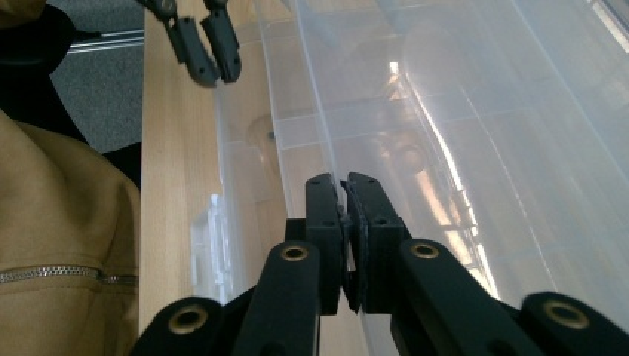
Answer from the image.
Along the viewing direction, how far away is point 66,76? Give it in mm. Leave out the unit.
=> 1145
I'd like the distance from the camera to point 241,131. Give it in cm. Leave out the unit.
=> 32.3
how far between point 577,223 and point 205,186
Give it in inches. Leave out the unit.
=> 11.9
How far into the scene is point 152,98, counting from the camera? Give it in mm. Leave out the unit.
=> 338
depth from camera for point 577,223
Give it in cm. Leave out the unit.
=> 23.3
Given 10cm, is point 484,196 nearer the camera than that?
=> No.
